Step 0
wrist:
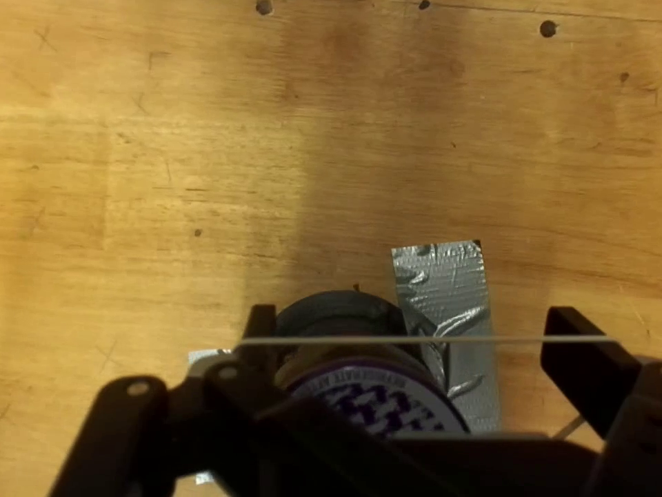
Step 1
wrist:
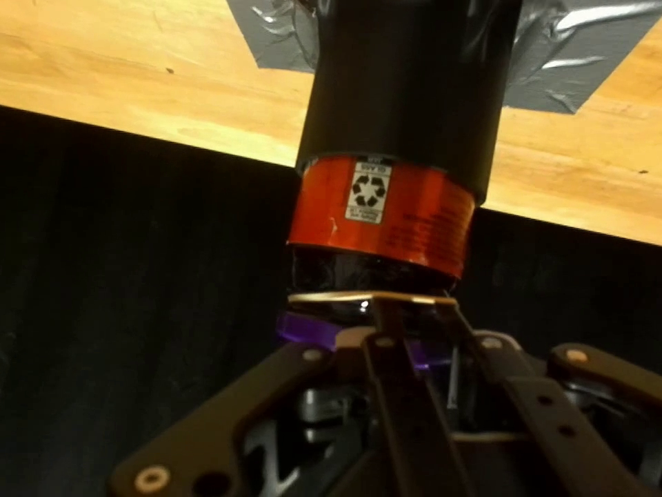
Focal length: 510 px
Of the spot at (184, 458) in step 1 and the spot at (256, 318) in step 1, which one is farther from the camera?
spot at (256, 318) in step 1
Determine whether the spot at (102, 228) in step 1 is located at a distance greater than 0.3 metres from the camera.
Yes
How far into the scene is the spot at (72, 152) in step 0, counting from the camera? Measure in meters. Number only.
0.283
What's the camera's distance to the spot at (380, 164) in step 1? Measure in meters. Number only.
0.167
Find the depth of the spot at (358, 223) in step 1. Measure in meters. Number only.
0.165
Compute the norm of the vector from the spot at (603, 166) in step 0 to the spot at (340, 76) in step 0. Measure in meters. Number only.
0.152
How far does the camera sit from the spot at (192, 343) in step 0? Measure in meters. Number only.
0.276
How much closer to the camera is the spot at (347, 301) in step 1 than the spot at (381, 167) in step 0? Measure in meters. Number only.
0.116
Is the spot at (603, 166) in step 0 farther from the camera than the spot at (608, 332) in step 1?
No
